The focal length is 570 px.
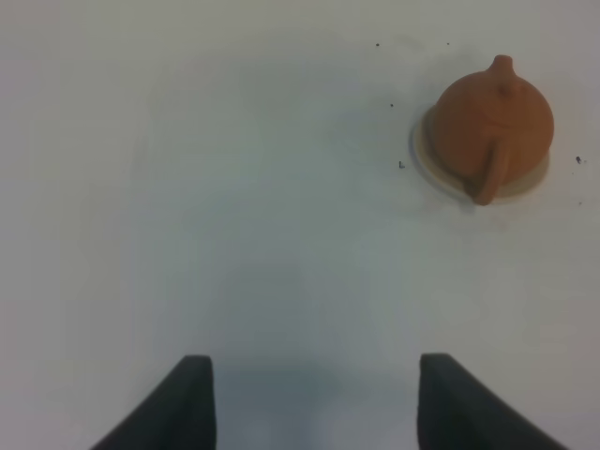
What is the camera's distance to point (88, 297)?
37.1 cm

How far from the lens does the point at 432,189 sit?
1.394ft

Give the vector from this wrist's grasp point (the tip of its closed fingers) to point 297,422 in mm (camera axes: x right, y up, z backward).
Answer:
(-8, -85, -216)

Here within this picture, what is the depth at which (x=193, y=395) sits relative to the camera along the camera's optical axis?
0.333ft

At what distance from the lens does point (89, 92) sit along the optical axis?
1.485ft

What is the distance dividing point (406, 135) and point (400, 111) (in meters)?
0.024

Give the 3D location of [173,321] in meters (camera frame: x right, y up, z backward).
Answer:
(-0.084, -0.059, -0.366)

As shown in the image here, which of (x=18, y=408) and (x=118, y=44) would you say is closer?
(x=18, y=408)

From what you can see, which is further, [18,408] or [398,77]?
[398,77]

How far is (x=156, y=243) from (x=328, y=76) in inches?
7.90

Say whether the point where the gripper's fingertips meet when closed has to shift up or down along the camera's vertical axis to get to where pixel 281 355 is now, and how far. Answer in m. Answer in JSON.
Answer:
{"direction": "down", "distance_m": 0.050}

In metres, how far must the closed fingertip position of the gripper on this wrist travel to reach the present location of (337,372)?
0.240

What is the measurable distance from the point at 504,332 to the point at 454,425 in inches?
11.80

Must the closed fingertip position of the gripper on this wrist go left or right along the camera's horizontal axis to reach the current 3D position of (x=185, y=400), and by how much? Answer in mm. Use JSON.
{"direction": "left", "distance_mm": 24}

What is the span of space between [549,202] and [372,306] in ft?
0.543

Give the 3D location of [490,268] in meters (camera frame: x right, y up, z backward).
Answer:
(0.130, -0.028, -0.399)

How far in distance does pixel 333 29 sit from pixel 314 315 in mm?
265

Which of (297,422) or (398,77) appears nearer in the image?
(297,422)

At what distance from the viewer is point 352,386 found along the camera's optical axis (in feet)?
1.153

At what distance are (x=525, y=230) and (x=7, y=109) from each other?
401 millimetres

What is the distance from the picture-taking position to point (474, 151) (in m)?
0.391

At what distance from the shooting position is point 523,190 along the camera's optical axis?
428mm

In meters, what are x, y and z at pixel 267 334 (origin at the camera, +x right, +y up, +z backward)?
(-0.024, -0.068, -0.365)

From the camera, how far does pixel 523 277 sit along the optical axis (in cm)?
39.8

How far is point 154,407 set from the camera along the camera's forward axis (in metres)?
0.096
